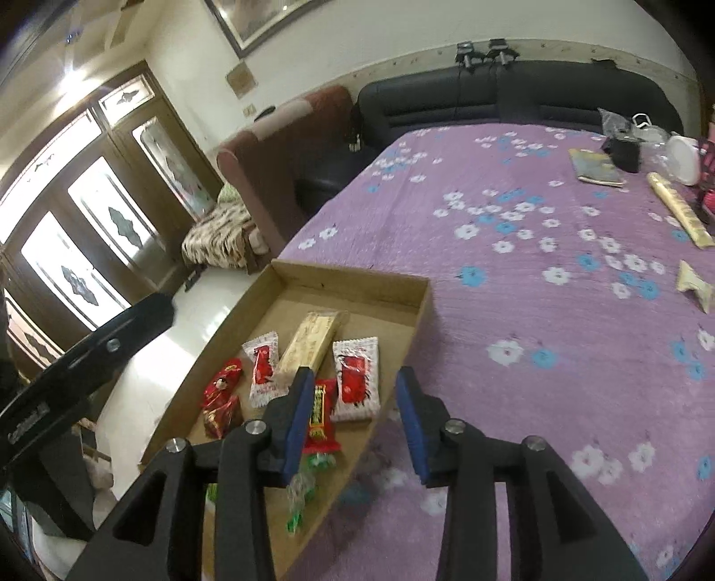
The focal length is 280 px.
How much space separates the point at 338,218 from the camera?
40.2cm

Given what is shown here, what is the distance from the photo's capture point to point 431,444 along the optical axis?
7.4 cm

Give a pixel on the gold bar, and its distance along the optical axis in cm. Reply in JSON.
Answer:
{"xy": [310, 342], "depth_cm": 23.9}

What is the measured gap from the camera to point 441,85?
99.6 cm

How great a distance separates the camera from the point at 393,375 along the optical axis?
0.212 m

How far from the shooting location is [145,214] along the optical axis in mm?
2151

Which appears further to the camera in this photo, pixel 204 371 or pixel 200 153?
pixel 200 153

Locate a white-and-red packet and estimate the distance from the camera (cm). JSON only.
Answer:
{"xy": [355, 378], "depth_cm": 20.7}

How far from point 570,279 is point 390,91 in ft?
4.894

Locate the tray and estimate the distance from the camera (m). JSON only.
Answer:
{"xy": [348, 277], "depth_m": 0.266}

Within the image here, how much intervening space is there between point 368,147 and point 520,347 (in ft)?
4.901

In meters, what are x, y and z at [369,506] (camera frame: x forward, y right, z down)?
(0.152, 0.009, 0.141)

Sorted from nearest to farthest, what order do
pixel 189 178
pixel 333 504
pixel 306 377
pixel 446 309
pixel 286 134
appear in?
pixel 306 377
pixel 333 504
pixel 446 309
pixel 286 134
pixel 189 178

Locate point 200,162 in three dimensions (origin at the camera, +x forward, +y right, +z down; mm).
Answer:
(2535, -1835, -1649)

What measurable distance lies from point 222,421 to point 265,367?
0.065 metres

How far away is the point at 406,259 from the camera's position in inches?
11.63

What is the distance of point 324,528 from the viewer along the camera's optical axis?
0.147 m

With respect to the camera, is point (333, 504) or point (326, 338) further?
point (326, 338)

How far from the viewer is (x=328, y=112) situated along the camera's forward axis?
134.3cm

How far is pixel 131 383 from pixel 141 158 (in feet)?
7.498
